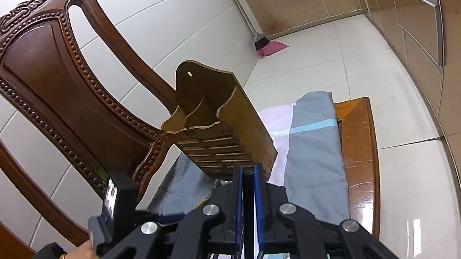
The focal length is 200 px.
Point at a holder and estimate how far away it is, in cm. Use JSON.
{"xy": [219, 129], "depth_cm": 25.5}
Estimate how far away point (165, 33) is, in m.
1.006
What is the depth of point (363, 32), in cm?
137.8
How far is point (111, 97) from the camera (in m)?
0.350
